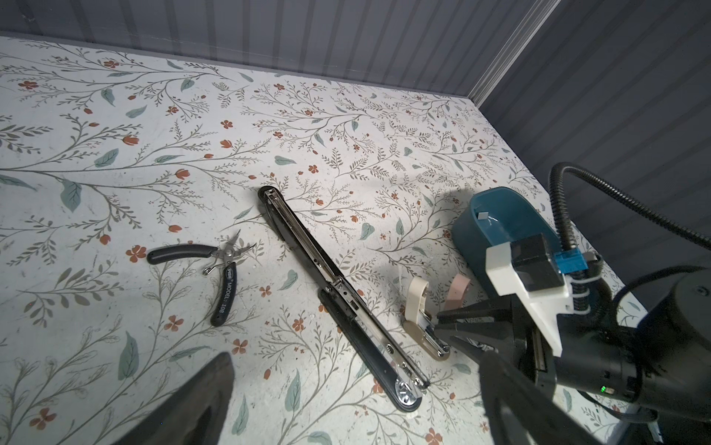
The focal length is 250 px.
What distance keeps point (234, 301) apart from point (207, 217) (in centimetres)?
10.2

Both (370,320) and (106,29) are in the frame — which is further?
(106,29)

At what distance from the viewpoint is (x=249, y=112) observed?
409 mm

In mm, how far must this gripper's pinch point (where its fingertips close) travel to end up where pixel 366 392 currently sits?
200

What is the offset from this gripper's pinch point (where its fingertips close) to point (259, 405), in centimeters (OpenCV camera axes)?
(-8.5, 10.2, 12.8)

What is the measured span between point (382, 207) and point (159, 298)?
11.73 inches

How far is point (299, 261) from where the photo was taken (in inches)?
12.07

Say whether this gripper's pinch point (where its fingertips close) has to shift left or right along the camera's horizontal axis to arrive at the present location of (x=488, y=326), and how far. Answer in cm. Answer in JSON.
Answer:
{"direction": "right", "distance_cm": 13.0}

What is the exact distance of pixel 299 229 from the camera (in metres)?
0.297

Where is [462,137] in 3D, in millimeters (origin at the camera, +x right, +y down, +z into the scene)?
(270, -202, 633)

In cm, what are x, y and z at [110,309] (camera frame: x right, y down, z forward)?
(-21.7, 7.2, 22.0)

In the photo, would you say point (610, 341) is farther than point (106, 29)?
No

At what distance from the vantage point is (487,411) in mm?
89

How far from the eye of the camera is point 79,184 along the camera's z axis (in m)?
0.263

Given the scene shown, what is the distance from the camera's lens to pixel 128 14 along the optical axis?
0.387 m

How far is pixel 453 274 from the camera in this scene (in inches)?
15.15

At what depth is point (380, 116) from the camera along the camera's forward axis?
545 mm

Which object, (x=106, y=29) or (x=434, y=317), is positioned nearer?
(x=434, y=317)

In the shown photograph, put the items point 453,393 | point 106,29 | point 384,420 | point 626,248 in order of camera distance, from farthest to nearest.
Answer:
point 626,248 → point 106,29 → point 453,393 → point 384,420

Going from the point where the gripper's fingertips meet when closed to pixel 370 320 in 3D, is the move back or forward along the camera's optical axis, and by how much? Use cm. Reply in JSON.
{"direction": "forward", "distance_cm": 17.6}

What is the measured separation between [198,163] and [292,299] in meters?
0.209

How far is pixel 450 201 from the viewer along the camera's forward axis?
47.7 centimetres

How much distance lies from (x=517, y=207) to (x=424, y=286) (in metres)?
0.304

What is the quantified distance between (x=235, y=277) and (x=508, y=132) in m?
0.848

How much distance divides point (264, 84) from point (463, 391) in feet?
1.777

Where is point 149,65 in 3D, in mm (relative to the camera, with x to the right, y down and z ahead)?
(-319, -226, 385)

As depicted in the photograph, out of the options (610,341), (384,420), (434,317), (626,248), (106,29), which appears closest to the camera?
(610,341)
